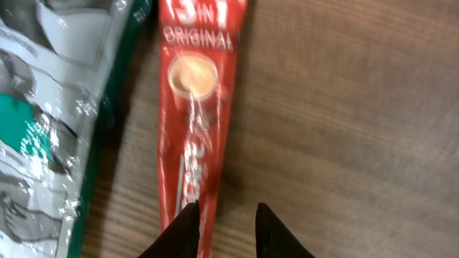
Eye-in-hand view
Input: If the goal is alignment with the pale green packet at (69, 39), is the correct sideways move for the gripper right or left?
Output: left
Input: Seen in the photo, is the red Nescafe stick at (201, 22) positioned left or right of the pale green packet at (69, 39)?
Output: right
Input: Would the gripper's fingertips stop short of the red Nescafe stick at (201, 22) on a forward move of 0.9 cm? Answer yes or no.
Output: yes
